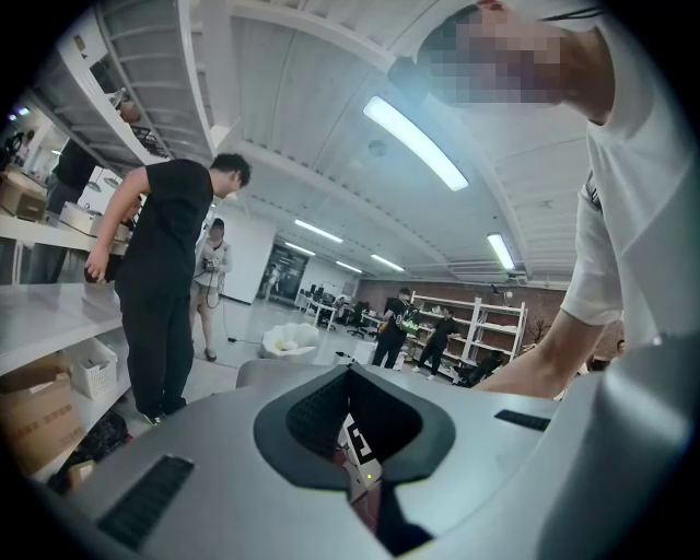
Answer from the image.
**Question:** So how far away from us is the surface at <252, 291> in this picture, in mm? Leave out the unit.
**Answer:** 5188

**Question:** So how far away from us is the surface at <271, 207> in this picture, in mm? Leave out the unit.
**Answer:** 4146

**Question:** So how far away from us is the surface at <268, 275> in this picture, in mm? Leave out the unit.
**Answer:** 5395

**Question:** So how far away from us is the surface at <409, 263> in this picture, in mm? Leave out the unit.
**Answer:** 5001

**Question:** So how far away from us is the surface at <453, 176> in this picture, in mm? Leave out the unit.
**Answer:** 1314

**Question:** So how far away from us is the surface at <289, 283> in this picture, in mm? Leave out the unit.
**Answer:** 5457

